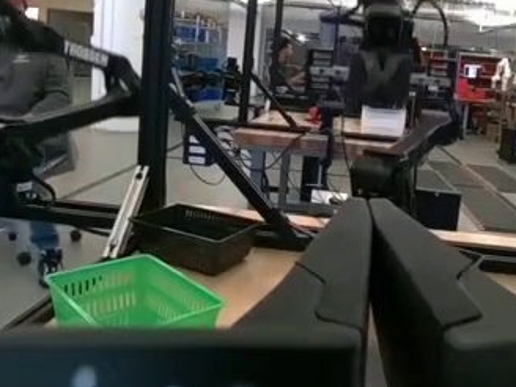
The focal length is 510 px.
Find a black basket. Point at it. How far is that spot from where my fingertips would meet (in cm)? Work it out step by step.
Where the fingertips would meet: pixel (370, 226), depth ≈ 10.9 cm
Black basket: pixel (200, 239), depth ≈ 68.0 cm
Forward = object depth - fingertip depth = 68.0 - 10.9 = 57.1 cm
Right of the fingertips ≈ -17.3 cm
Down from the fingertips ≈ 11.6 cm
Distance = sqrt(forward^2 + right^2 + down^2) = sqrt(57.1^2 + (-17.3)^2 + 11.6^2) = 60.8 cm
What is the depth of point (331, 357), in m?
0.033
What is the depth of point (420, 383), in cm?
7.0
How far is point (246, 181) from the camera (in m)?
0.790
